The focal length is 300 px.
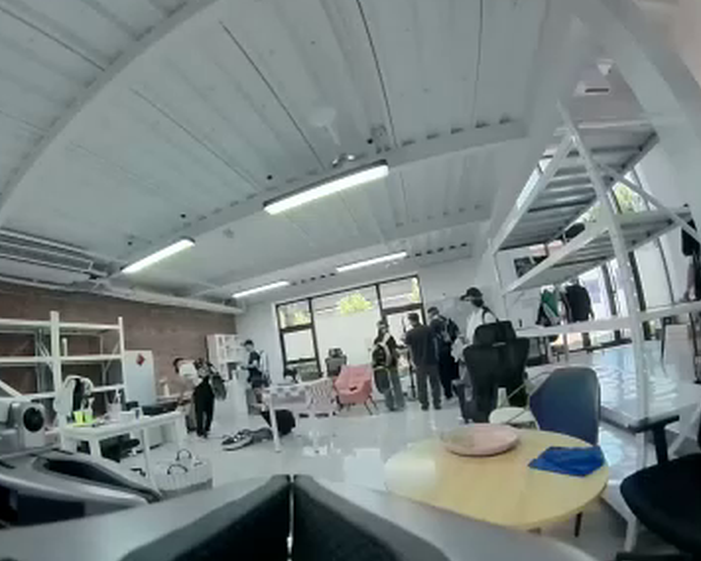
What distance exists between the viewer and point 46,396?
224.0 centimetres

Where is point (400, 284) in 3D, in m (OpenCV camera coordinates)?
(0.882, 0.061, 5.313)

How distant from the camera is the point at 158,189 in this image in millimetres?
2553

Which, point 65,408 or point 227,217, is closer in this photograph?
point 65,408

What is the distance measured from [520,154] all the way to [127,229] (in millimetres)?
4449

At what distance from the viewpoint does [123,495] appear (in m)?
0.097

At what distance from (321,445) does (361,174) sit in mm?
3044

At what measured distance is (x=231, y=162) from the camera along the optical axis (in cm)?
255.5

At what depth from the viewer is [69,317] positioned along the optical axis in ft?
10.637

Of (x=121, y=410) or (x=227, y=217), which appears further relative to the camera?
(x=227, y=217)

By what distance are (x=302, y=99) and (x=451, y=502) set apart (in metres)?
2.479

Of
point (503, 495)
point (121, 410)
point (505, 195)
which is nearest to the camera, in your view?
point (503, 495)

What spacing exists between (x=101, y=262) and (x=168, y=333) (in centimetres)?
191.0

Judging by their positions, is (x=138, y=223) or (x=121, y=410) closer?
(x=121, y=410)

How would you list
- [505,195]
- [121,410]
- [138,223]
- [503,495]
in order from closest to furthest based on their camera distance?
[503,495] → [121,410] → [138,223] → [505,195]

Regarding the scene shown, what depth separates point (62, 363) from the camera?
269.1cm

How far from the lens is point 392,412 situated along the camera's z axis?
456.6 cm

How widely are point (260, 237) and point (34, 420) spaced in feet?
13.785

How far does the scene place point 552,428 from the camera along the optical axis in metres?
1.355

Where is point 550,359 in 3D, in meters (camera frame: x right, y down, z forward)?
(4.036, 1.407, 5.448)

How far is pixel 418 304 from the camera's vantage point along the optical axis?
206.77 inches

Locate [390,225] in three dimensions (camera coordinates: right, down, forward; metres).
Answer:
(0.631, -0.858, 4.734)

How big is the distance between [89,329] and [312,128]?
402.1cm
